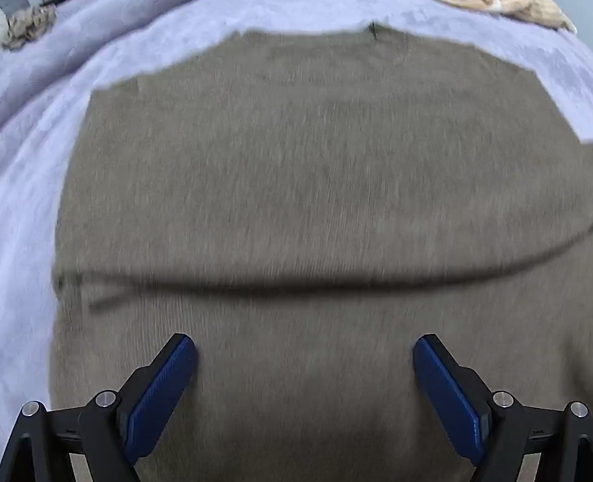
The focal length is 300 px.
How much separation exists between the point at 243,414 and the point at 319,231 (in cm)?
9.1

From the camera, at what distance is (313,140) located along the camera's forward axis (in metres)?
0.175

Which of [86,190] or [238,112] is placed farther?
[238,112]

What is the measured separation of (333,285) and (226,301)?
4.8cm

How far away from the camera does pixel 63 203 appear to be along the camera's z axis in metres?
0.150

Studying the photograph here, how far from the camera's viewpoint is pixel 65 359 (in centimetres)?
11.2

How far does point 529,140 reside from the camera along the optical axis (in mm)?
175

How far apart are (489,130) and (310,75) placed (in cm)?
14.4

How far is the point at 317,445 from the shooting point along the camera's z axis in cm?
9.9

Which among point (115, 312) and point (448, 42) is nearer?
point (115, 312)

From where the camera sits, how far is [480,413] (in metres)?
0.059

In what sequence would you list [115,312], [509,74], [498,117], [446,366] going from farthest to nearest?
[509,74] > [498,117] > [115,312] > [446,366]

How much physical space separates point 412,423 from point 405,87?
0.726ft

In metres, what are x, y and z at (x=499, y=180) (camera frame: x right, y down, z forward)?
(0.131, -0.041, 0.158)

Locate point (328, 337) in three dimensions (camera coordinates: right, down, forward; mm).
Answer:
(13, 40, 120)

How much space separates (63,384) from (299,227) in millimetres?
153

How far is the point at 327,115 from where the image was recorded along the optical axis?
18.5 cm

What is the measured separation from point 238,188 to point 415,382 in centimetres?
12.8

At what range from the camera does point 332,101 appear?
19.3 cm

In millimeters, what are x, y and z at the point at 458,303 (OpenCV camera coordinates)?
(75, 28, 122)

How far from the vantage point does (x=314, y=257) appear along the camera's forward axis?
13.7 cm

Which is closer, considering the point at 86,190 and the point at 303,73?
the point at 86,190

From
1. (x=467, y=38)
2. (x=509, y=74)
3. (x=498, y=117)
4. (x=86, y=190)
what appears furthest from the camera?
(x=467, y=38)
